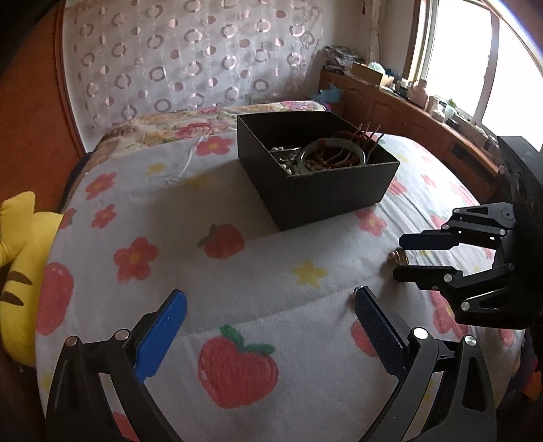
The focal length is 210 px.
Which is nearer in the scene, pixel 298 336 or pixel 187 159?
pixel 298 336

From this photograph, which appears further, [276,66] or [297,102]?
[276,66]

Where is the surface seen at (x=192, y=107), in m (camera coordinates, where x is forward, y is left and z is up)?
(1.575, 0.723, 1.135)

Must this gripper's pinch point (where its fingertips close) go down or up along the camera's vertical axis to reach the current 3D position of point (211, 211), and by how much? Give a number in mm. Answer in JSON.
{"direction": "up", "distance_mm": 52}

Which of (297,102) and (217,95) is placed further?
(217,95)

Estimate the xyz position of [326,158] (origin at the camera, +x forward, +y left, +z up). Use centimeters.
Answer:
(21.9, -6.2, 8.1)

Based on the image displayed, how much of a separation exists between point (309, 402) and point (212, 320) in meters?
0.08

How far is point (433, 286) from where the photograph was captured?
121 millimetres

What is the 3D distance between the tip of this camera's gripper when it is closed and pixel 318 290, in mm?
37

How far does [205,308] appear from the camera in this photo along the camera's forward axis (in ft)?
0.42

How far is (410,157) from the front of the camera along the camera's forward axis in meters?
0.31

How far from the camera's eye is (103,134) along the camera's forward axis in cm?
131.7

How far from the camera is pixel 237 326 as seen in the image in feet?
0.40

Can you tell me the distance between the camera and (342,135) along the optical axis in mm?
213

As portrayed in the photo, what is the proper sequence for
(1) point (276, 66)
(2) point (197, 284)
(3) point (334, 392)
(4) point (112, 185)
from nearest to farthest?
(3) point (334, 392) → (2) point (197, 284) → (4) point (112, 185) → (1) point (276, 66)

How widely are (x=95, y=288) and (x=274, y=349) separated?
15.0 centimetres

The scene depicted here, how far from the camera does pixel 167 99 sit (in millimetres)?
1413

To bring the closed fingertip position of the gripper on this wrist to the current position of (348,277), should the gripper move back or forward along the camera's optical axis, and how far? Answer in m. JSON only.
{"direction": "forward", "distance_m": 0.021}

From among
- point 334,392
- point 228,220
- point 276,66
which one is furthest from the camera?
point 276,66

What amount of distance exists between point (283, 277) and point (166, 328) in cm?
9.0

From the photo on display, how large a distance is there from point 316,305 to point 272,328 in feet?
0.11

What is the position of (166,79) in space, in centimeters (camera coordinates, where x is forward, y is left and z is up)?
(126.9, 89.2, 129.4)

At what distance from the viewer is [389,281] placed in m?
0.15

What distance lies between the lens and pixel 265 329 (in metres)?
0.12

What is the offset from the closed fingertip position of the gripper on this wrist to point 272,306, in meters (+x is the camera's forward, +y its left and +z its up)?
(0.004, -0.001, -0.015)

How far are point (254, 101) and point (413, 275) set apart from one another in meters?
2.10

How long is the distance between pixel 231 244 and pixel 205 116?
1133 millimetres
